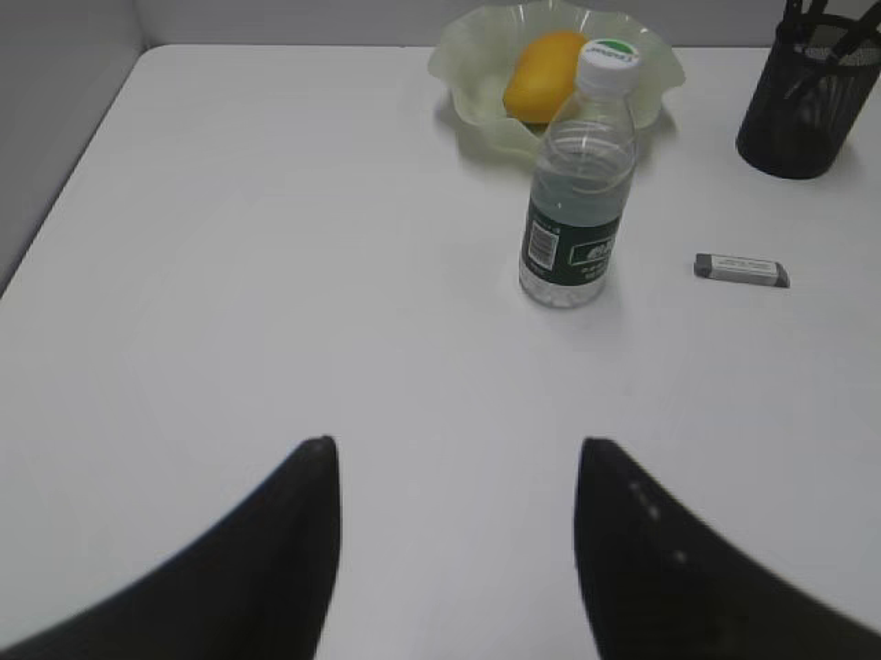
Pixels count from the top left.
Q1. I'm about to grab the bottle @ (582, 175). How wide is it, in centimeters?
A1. 5.4

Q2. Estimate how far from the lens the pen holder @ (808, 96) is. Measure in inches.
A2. 19.8

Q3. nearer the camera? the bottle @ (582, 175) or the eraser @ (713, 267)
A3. bottle

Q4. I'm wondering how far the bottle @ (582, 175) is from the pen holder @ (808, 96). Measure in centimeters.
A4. 24.0

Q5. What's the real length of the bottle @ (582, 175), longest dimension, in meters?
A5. 0.171

